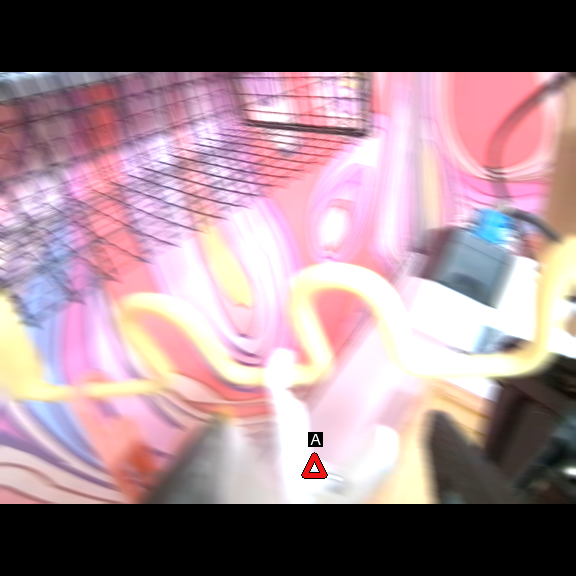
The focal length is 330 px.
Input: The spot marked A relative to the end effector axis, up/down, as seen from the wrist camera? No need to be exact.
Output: I'd say 0.01 metres down.
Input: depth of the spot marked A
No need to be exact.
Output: Depth: 0.10 metres.
